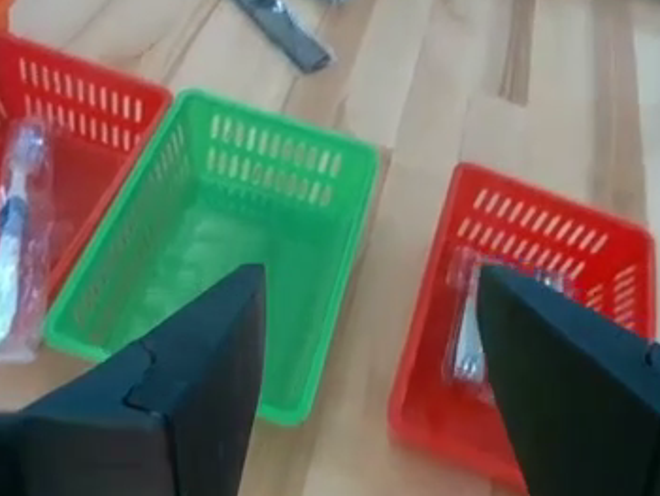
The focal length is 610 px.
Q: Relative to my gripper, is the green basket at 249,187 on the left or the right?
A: left
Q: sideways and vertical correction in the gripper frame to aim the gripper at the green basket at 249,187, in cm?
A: 5.6cm to the left, then 7.0cm down
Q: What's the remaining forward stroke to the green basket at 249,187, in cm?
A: 24.4cm
